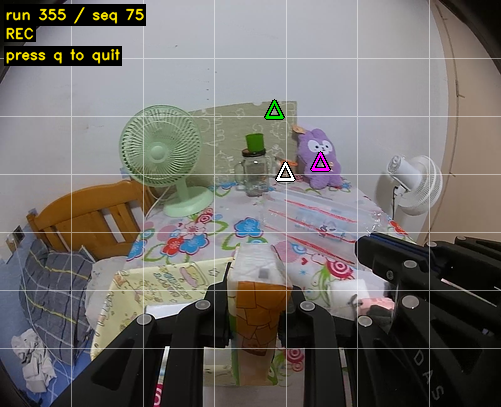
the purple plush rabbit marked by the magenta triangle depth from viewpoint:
23 in.
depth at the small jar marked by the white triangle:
25 in.
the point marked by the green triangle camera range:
23 in.
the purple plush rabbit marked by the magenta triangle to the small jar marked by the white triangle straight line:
5 in.
